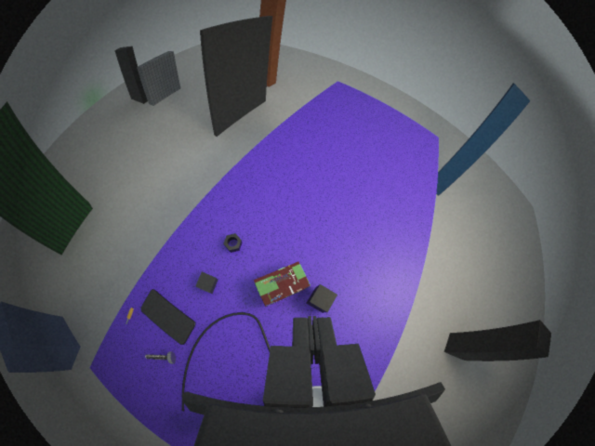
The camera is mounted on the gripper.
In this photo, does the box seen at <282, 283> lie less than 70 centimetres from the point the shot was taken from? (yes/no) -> yes
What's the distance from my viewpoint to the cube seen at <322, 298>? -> Depth: 41.5 centimetres.
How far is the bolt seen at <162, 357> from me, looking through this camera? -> It's about 32.2 centimetres away.
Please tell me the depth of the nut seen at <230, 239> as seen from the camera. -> Estimated at 47.9 centimetres.
